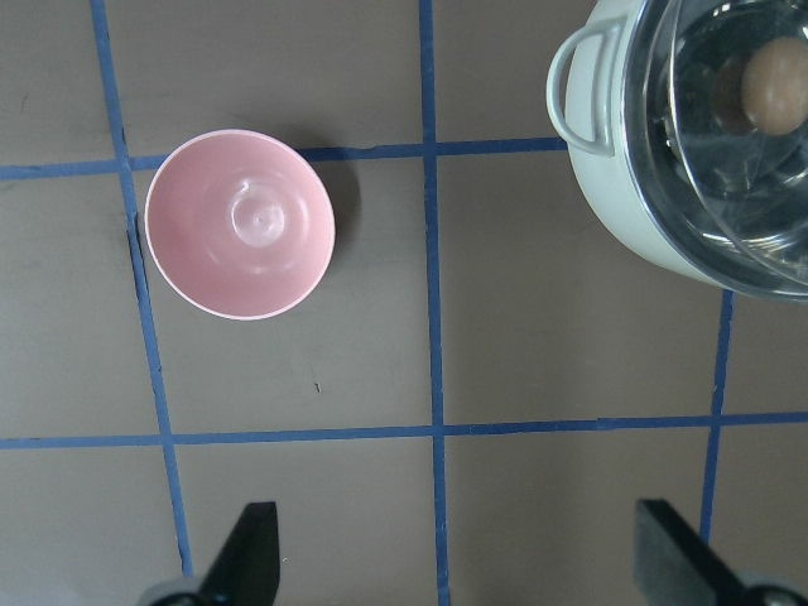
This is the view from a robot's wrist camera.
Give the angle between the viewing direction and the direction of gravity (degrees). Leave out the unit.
15
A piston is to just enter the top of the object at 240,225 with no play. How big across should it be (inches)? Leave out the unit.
4.9
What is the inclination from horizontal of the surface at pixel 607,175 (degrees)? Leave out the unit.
86
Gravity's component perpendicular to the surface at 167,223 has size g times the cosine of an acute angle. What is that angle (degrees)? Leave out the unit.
59
